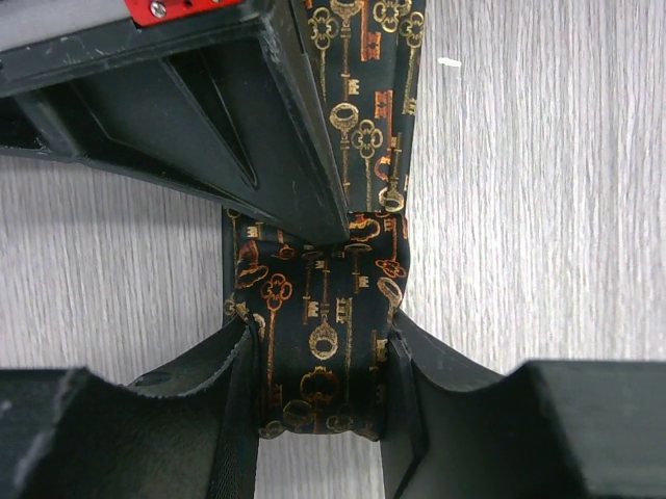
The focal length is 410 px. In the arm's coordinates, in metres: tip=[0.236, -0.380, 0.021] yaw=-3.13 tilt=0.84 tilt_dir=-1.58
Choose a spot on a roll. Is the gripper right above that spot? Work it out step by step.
Roll: at (324, 312)
Going straight down, the gripper lands at: (324, 301)
Offset right in the image ≈ -0.001 m
Offset up in the image ≈ 0.003 m
Image right, in the arm's axes = (cos(yaw), sin(yaw)) = (cos(-3.13), sin(-3.13)) = (-1.000, -0.012)
Image up, in the arm's axes = (-sin(yaw), cos(yaw)) = (0.012, -1.000)
Move = offset right × image right + offset up × image up = -0.001 × (-1.000, -0.012) + 0.003 × (0.012, -1.000) = (0.001, -0.003) m
New position = tip + move = (0.236, -0.380) + (0.001, -0.003) = (0.237, -0.383) m
Length of the move = √(0.001² + (-0.003)²) = 0.003 m
Lined up (within 0.02 m)? 0.003 < 0.02, so yes
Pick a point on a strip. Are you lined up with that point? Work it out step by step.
Strip: at (375, 135)
Going straight down, the gripper lands at: (324, 301)
Offset right in the image ≈ 0.018 m
Offset up in the image ≈ 0.061 m
Image right, in the arm's axes = (cos(yaw), sin(yaw)) = (cos(-3.13), sin(-3.13)) = (-1.000, -0.012)
Image up, in the arm's axes = (-sin(yaw), cos(yaw)) = (0.012, -1.000)
Move = offset right × image right + offset up × image up = 0.018 × (-1.000, -0.012) + 0.061 × (0.012, -1.000) = (-0.017, -0.061) m
New position = tip + move = (0.236, -0.380) + (-0.017, -0.061) = (0.219, -0.441) m
Length of the move = √((-0.017)² + (-0.061)²) = 0.063 m
Lined up (within 0.02 m)? 0.063 ≥ 0.02, so no
